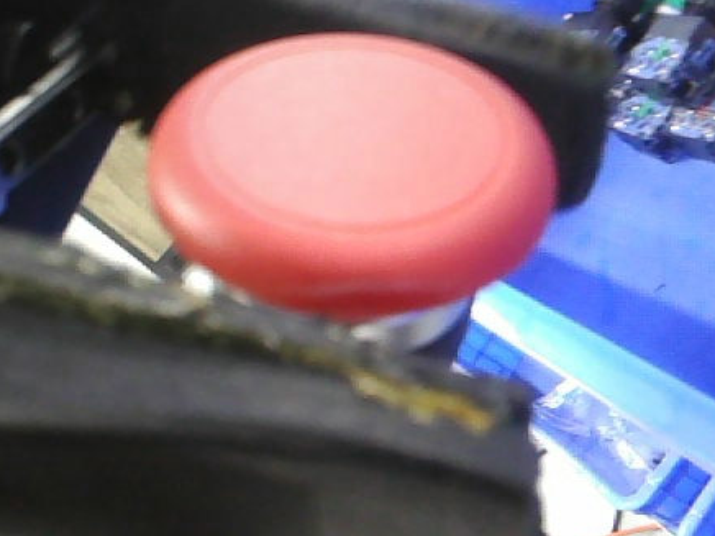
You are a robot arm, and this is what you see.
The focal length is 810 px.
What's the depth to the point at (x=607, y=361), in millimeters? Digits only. 234
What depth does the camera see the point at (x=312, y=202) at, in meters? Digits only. 0.073
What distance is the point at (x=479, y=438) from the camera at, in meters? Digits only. 0.066
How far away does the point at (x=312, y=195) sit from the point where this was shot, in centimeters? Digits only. 7.3
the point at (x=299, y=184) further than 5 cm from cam yes
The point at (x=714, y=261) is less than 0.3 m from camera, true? no
